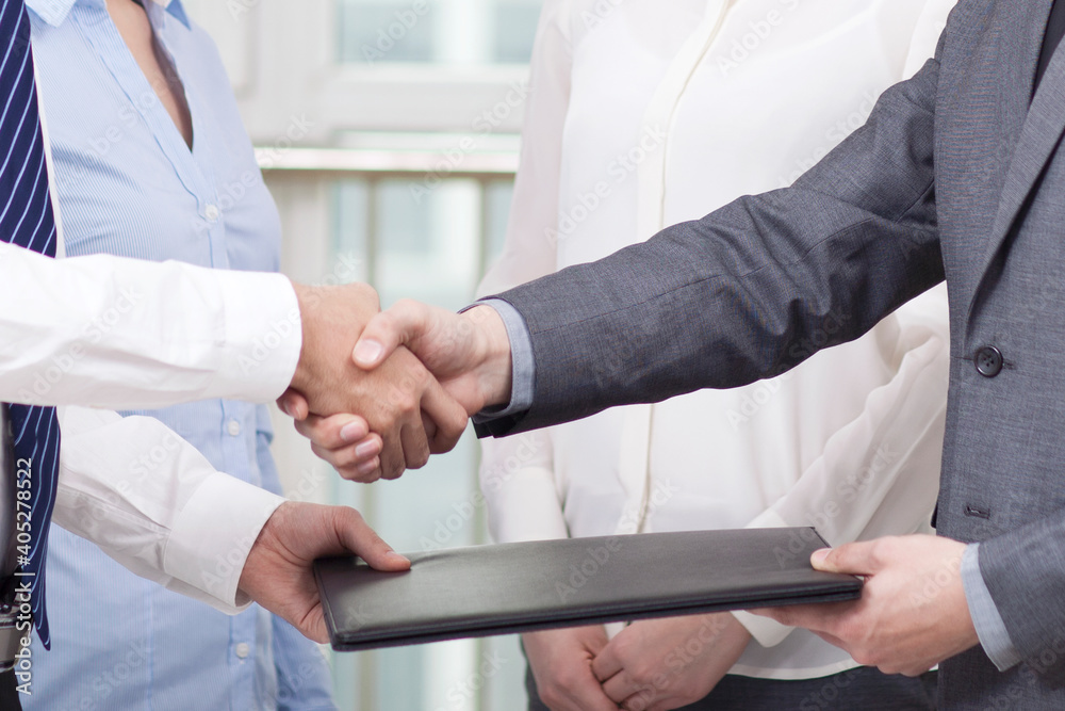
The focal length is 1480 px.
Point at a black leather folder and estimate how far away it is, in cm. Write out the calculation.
Pixel: (570, 584)
Edges: (323, 606), (859, 580)
Size in the image = sqrt((859 - 323)^2 + (606 - 580)^2) = 537 px
True size ≈ 31.0 cm
Depth = focal length * true size / size in the image = 1480 * 31.0 / 537 = 85.4 cm
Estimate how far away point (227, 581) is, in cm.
102.9
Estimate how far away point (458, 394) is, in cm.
102.1
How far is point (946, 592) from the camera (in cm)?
86.0
